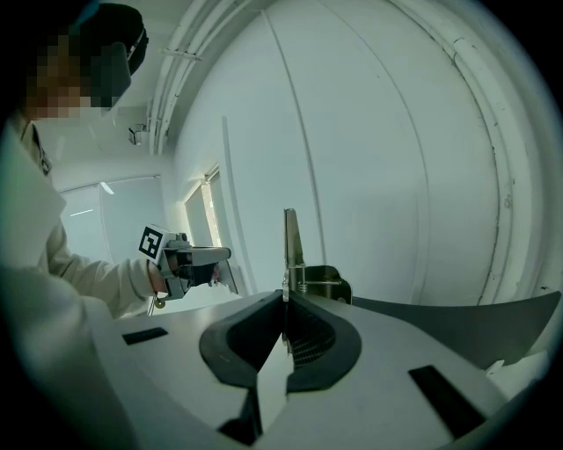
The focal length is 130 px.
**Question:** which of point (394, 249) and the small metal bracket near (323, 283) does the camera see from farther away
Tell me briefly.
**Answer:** Point (394, 249), by depth.

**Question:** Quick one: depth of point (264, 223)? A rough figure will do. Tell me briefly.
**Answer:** About 0.63 m from the camera.

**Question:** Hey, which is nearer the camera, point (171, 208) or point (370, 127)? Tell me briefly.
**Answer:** Point (370, 127) is nearer.

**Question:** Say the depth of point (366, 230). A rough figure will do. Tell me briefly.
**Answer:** That's 0.35 m.

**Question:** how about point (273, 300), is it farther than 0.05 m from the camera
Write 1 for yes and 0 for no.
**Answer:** 1

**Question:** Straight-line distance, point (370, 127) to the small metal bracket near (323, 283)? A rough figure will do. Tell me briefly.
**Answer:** I'd say 0.41 m.

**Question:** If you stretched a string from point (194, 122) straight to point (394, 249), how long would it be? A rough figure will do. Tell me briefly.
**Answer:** Just about 1.94 m.

